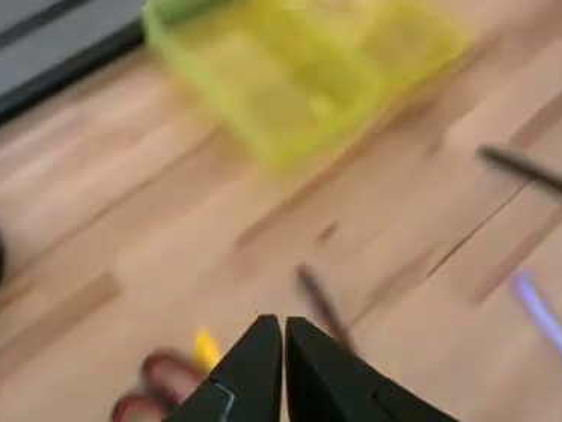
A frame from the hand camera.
After exchanging the two side halves of this picture, would the right half contain the scissors? yes
Of the right or left border of the picture, which does the scissors sit nearer to? left
